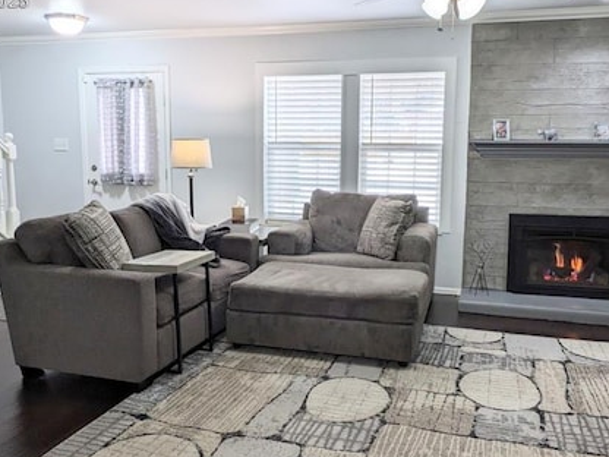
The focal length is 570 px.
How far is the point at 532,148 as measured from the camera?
4.75 m

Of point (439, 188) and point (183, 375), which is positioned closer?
point (183, 375)

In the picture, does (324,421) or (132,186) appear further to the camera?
(132,186)

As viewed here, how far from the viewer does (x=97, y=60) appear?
6065 mm

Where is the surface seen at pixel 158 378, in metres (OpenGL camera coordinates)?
(-0.84, -0.86, -3.33)

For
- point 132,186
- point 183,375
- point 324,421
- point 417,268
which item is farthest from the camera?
point 132,186

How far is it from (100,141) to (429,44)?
11.5 feet

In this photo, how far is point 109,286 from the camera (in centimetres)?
308

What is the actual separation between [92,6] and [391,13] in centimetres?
247

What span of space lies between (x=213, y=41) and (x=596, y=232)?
3.96m

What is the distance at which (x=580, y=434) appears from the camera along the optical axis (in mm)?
2678

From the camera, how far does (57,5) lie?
4.67 metres

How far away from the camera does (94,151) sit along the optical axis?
617 centimetres

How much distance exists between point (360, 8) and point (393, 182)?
5.15ft

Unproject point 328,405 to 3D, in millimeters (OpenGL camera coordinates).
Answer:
(127, -916, -2994)

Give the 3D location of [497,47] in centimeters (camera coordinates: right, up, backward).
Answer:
(167, 156, -491)

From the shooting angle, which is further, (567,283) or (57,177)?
(57,177)

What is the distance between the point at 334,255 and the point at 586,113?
2.45 meters

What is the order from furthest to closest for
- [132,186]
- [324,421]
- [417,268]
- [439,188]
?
1. [132,186]
2. [439,188]
3. [417,268]
4. [324,421]

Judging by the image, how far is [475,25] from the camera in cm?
494

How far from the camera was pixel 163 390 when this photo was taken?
10.4 feet

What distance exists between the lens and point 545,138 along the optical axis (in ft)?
15.5

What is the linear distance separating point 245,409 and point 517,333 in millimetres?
2239
